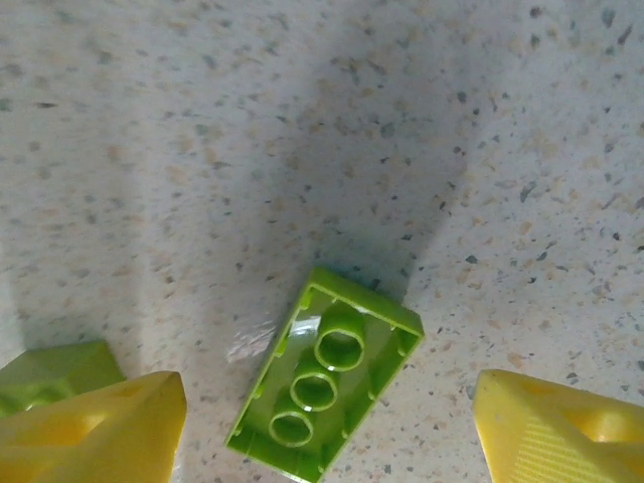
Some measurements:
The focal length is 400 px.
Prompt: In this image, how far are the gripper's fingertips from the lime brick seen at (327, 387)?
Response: ~2 centimetres

